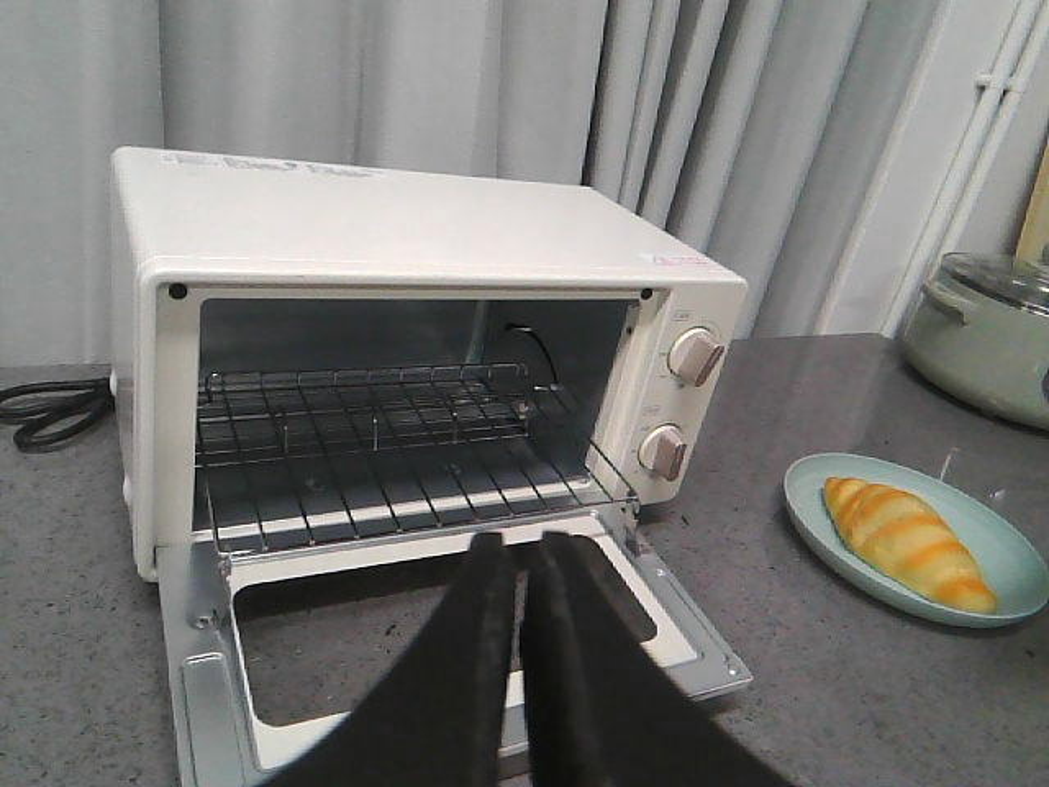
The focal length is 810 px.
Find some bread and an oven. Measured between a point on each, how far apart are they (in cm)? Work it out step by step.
Bread: at (887, 523), depth ≈ 60.7 cm
Oven: at (377, 368), depth ≈ 62.4 cm
Difference across the image ≈ 40.1 cm
Depth difference = 62.4 − 60.7 = 1.7 cm
Distance = √(difference across the image² + depth difference²) = √(40.1² + 1.7²) = 40.1 cm
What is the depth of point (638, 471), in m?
0.55
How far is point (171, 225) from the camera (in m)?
0.40
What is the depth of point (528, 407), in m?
0.64
